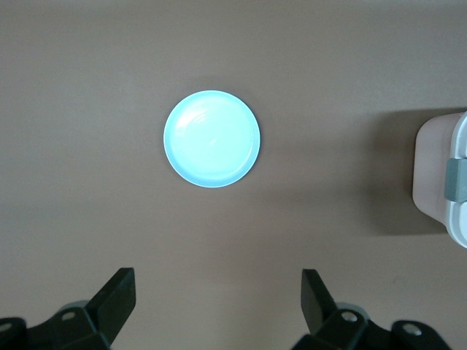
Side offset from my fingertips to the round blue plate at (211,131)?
left: 3.7 cm
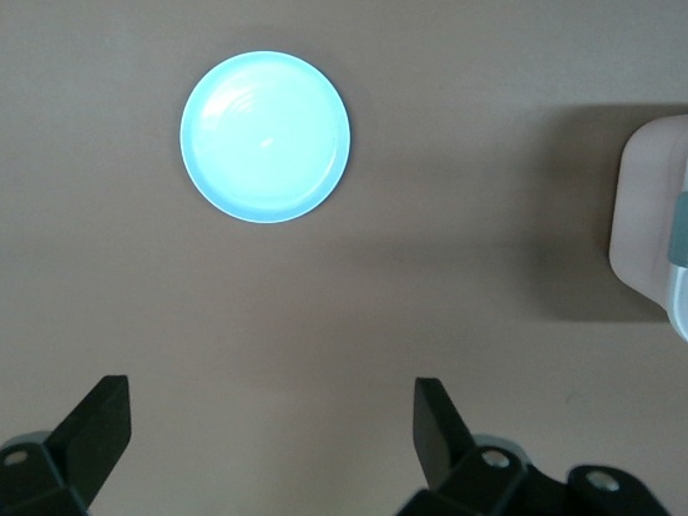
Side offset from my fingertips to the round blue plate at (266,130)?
left: 3.0 cm
